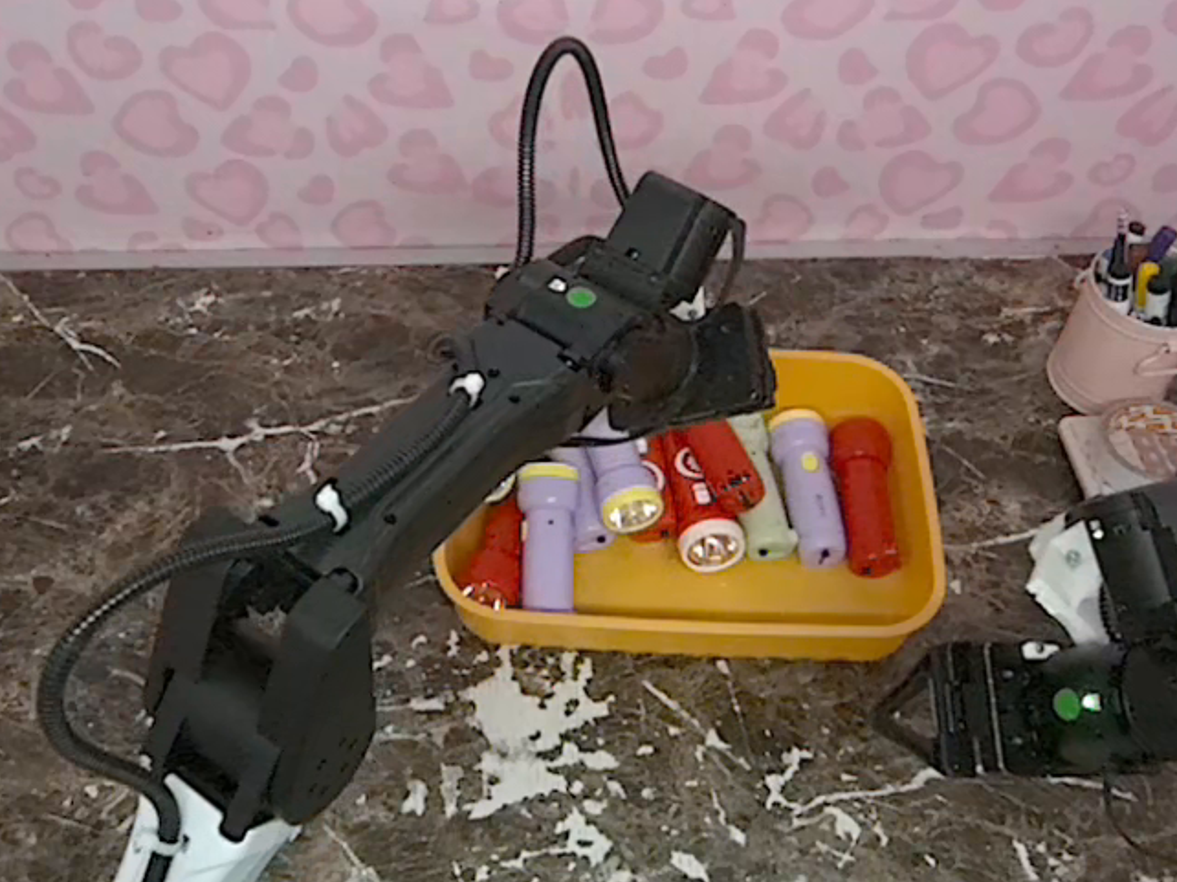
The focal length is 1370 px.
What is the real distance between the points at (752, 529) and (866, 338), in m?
0.252
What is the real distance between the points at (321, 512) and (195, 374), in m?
0.591
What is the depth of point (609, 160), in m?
0.871
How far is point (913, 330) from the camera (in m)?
1.178
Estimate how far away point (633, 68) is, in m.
1.124
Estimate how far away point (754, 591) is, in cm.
99.0
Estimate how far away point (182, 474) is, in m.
1.088
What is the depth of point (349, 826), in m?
0.905
